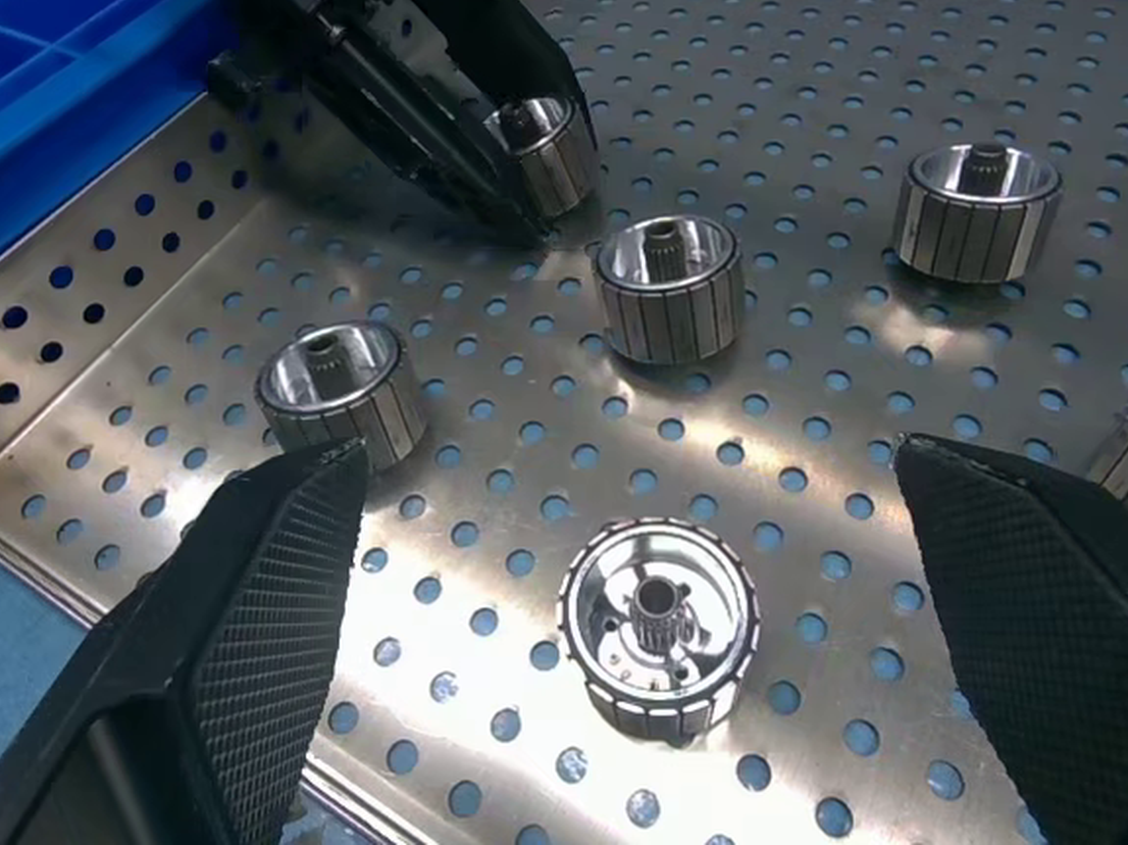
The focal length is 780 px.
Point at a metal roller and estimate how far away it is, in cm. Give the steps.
Pixel: (667, 271)
Endpoints: (658, 219), (687, 361)
Size in the image = sqrt((687 - 658)**2 + (361 - 219)**2) = 145 px
Physical size ~ 3.9 cm
Depth = focal length * physical size / size in the image = 780 * 3.9 / 145 = 21.0 cm
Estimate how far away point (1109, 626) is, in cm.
6.4
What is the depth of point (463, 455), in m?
0.202
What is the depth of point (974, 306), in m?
0.212
